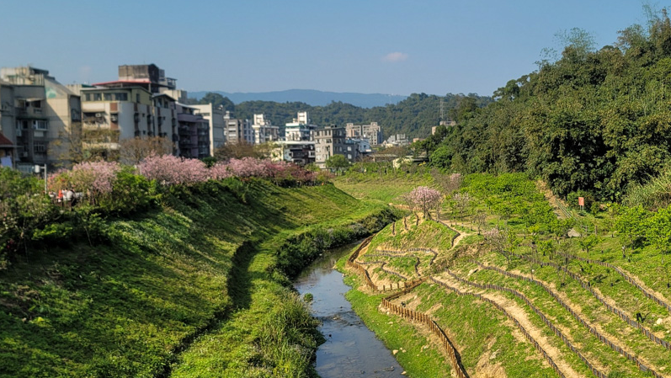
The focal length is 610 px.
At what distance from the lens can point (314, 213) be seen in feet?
256

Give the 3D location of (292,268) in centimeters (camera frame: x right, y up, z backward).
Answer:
(-359, -685, -5341)

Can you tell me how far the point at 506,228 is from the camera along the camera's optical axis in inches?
1641

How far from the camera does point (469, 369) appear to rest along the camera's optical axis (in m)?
26.7

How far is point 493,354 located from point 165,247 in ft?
77.8

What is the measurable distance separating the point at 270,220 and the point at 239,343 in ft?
125

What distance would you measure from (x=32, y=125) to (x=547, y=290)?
245 feet

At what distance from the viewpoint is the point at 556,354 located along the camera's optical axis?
23.3 metres

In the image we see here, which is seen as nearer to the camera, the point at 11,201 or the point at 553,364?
the point at 553,364

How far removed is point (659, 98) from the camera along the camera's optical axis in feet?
173

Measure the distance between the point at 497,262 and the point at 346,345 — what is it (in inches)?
402

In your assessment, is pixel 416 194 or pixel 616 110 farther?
pixel 416 194

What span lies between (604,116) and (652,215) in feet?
71.4

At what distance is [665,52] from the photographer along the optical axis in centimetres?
6834

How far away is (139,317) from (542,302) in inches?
739

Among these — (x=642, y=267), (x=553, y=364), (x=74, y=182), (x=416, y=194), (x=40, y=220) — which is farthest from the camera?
(x=416, y=194)

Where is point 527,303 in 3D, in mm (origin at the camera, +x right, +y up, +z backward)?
(9166, -5471, -28671)

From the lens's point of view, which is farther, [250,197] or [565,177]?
[250,197]

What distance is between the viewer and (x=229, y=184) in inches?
2729

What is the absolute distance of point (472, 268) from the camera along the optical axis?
37.4 metres

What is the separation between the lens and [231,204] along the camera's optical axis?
6491 centimetres

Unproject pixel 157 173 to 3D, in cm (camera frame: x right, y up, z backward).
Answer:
(-1631, 150, -5842)

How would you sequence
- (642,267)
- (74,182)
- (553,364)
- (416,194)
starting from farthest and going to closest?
(416,194), (74,182), (642,267), (553,364)
